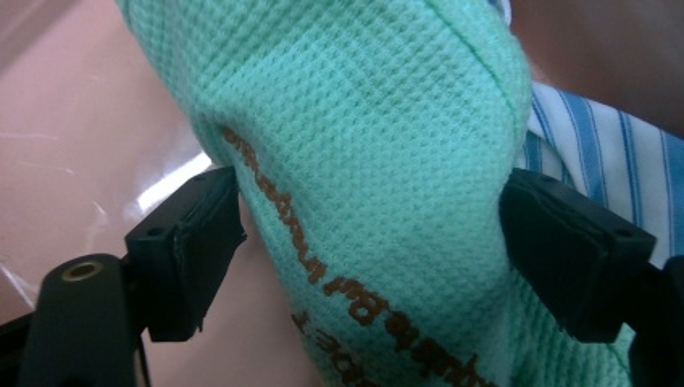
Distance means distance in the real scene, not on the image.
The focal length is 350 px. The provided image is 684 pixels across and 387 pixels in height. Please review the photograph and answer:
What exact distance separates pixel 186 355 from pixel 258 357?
2.6 cm

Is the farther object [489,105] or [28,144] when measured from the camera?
[28,144]

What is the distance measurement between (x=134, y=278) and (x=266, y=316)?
2.50 inches

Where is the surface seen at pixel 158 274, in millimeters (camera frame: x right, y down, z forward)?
(-36, 16, 69)

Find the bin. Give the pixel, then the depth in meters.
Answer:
(79,137), 0.120 meters

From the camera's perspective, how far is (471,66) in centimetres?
7.7

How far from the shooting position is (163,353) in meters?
0.125

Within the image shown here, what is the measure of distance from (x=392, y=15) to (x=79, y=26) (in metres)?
0.115

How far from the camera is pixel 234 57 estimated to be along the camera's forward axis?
0.078 meters

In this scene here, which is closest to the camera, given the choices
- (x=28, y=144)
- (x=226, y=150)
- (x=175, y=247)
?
(x=175, y=247)

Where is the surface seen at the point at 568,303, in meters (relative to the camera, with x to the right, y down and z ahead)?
(0.049, 0.024, 0.074)

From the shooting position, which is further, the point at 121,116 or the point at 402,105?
the point at 121,116

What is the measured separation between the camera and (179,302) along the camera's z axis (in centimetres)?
7.1

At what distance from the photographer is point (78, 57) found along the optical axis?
0.120 metres

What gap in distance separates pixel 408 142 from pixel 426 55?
0.019 meters

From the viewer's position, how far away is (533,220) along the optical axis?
8.4 cm

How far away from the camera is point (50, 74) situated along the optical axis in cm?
12.0

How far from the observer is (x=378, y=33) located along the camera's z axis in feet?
0.242

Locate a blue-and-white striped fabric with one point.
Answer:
(596, 152)
